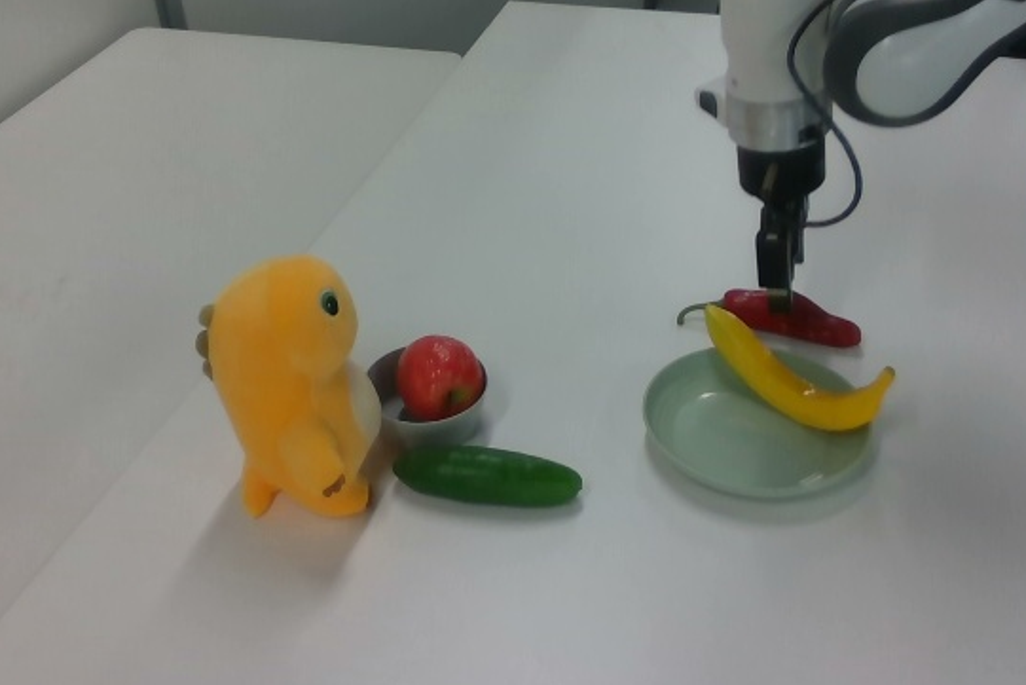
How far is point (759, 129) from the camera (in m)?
0.977
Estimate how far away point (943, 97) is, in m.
0.843
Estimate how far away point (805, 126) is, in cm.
96.9
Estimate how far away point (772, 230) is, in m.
1.020
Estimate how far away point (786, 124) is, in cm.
96.6
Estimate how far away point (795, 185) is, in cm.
100.9
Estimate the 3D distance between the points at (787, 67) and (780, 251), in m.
0.165
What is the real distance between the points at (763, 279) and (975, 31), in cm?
29.6
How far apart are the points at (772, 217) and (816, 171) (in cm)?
5.5
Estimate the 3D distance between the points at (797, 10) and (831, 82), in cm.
7.6
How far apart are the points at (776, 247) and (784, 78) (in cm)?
15.1
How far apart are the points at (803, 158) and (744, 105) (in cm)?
7.3
